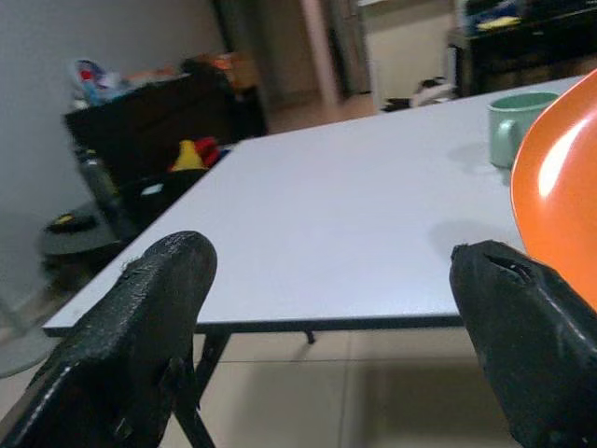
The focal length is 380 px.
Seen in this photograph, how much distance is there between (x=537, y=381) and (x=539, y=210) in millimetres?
202

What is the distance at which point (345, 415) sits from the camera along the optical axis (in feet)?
2.981

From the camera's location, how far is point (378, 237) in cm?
43.7

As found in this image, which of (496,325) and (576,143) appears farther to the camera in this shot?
(576,143)

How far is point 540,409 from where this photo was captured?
67 mm

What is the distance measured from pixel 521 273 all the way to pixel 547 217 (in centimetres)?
19.1

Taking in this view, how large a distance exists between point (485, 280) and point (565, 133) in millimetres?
221

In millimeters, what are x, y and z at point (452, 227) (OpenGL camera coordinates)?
(164, 0, -415)

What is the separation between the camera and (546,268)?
7.3cm

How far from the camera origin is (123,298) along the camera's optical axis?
0.067 metres

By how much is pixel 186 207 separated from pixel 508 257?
2.169 ft

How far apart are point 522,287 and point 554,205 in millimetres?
201

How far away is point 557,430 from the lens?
64 mm

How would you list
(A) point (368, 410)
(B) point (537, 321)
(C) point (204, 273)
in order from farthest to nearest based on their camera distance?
(A) point (368, 410) > (C) point (204, 273) > (B) point (537, 321)

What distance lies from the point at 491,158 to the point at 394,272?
0.250m

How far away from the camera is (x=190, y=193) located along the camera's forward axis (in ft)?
2.452

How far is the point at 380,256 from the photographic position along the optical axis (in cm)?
40.5

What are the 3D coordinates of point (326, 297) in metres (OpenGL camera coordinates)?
(0.025, -0.067, -0.371)

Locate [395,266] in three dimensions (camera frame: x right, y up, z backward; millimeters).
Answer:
(94, -39, -385)

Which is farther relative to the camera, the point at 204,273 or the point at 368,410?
the point at 368,410

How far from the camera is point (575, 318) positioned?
2.45 inches

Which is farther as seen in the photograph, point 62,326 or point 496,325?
point 62,326

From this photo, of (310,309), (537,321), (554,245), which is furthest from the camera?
(310,309)
